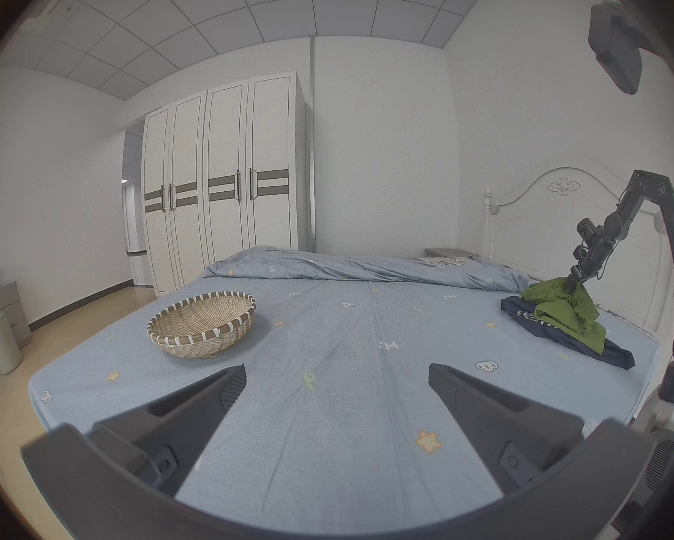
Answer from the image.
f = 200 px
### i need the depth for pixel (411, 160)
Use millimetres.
1748

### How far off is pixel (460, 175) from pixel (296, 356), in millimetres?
2250

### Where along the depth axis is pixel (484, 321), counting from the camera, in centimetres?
50.3

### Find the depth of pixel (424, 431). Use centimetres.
21.7

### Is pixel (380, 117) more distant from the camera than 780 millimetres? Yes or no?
Yes

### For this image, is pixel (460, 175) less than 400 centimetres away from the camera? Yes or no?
Yes

